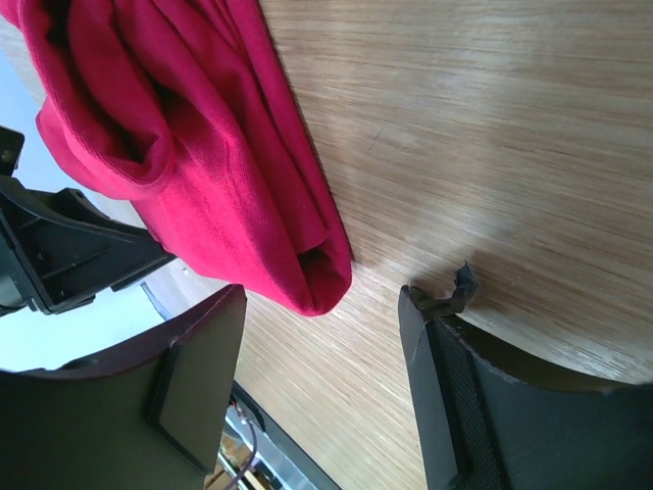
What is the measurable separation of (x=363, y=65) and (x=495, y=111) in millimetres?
38

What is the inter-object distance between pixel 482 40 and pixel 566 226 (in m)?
0.045

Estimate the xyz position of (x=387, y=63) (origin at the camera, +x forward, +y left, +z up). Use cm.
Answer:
(10.0, -1.5, 4.6)

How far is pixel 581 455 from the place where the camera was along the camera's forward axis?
4.8cm

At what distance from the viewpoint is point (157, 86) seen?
12.5 centimetres

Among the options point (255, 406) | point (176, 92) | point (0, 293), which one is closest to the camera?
point (176, 92)

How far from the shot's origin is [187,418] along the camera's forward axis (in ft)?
0.289

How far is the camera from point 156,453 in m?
0.074

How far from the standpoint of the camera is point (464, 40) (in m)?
0.083

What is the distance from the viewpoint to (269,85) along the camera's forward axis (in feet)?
0.417

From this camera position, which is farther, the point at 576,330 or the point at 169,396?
the point at 576,330

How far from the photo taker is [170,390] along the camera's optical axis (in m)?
0.079

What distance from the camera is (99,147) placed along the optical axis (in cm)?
10.9

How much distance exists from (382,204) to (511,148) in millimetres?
50

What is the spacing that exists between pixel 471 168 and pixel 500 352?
4.4 cm

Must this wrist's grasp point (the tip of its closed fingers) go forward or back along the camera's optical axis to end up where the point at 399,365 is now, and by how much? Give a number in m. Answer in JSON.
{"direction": "forward", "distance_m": 0.038}

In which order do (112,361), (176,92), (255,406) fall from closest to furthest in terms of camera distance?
(112,361)
(176,92)
(255,406)

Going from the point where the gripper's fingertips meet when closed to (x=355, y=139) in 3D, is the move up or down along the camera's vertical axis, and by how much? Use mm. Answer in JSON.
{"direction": "up", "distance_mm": 51}

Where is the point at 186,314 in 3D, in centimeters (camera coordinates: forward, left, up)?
(10.9, 3.9, -1.9)

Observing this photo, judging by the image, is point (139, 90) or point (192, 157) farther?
point (192, 157)

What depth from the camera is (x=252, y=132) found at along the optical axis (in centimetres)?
13.2

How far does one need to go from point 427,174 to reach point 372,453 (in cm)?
25.7

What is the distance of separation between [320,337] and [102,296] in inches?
27.98

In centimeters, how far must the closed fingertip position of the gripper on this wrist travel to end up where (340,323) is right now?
6.5

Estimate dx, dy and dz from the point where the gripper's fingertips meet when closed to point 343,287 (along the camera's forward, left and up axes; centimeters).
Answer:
(1.0, -0.9, 0.1)

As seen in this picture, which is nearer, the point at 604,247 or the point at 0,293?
the point at 604,247

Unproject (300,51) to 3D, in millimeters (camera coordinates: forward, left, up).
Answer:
(120, 8, 58)
